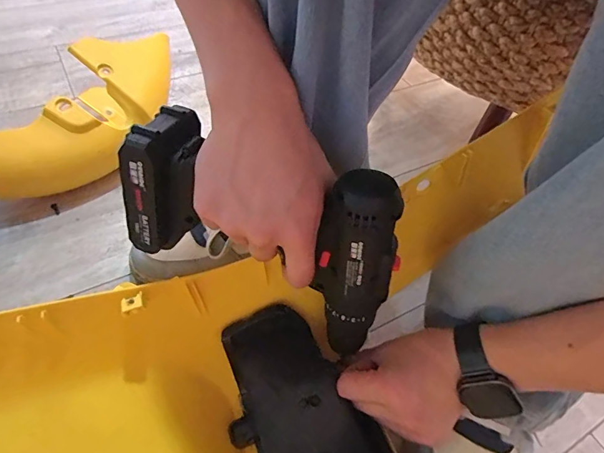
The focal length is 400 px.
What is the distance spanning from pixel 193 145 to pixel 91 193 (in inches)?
13.93

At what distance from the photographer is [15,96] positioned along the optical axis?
0.692m

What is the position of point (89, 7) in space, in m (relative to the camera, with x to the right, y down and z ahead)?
(-0.498, -0.514, 0.929)

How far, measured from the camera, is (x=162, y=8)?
0.953m

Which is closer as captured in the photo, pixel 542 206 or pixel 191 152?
pixel 542 206

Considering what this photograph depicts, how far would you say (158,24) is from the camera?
3.027 ft

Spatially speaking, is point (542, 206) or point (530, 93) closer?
point (542, 206)

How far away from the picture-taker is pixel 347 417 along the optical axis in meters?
0.388

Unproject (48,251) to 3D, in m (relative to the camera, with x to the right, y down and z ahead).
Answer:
(-0.322, 0.032, 0.503)

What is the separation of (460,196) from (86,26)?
902mm

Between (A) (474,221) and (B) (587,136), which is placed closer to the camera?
(B) (587,136)

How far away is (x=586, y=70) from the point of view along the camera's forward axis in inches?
8.42

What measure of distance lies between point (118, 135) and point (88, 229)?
5.28 inches

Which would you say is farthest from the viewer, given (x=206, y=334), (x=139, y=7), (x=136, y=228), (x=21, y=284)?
(x=139, y=7)

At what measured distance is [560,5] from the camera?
0.411 m

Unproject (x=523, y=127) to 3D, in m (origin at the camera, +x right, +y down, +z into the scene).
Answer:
(0.190, -0.085, 0.347)

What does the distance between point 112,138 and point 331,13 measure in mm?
403

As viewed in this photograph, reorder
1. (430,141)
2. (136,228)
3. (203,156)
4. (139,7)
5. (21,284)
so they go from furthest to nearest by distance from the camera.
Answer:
(139,7) > (430,141) > (21,284) > (136,228) > (203,156)

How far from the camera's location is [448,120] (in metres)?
0.763

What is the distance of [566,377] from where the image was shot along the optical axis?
0.274 metres

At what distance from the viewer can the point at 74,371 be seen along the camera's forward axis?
30.2 centimetres

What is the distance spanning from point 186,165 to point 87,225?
1.064 ft

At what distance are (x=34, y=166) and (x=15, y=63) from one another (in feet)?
1.338
